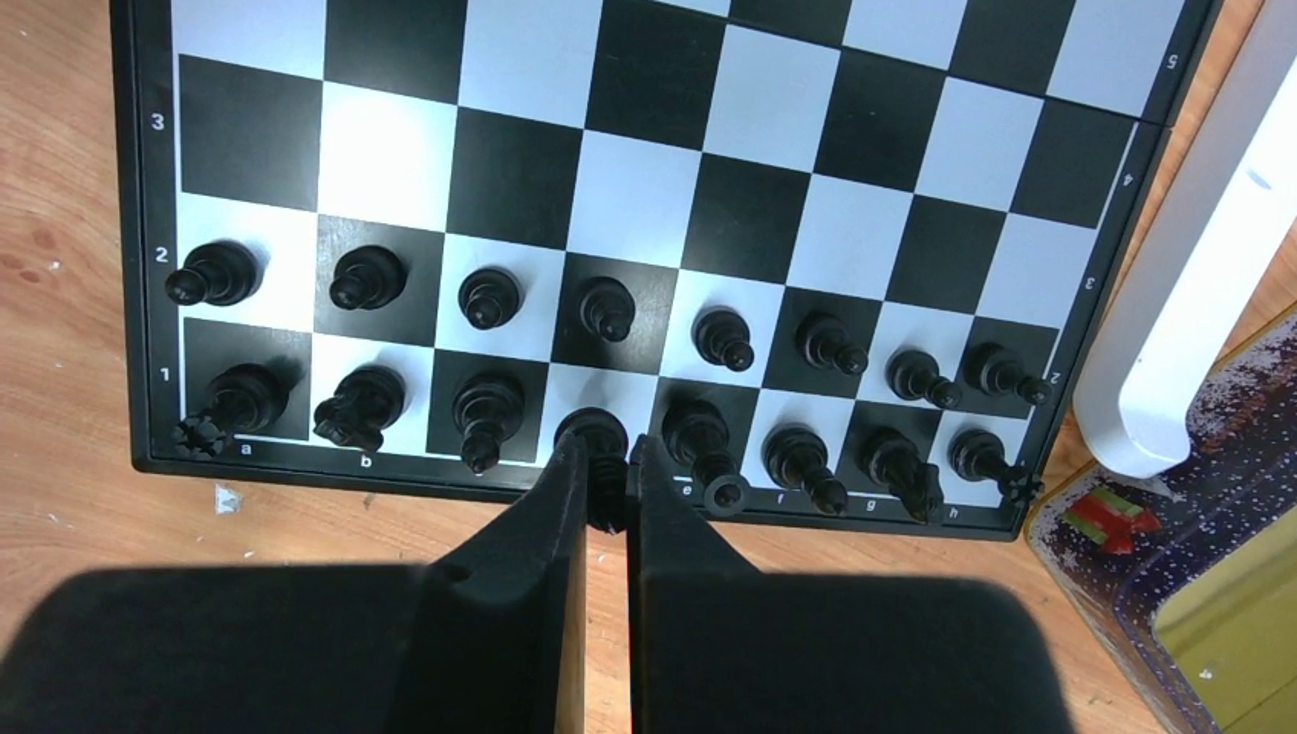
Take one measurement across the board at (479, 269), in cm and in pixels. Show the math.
Actual size ≈ 28.1 cm
Edges: (124, 269), (1114, 269)
Size in pixels = 1114 − 124 = 990 px
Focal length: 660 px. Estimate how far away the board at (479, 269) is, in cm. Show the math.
Distance from the camera = focal length × actual size ÷ size in pixels = 660 × 28.1 ÷ 990 = 18.7 cm
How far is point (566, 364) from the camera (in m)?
0.187
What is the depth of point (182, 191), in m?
0.160
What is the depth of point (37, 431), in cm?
18.7
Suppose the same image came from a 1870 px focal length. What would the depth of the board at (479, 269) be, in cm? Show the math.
Distance from the camera = focal length × actual size ÷ size in pixels = 1870 × 28.1 ÷ 990 = 53.1 cm
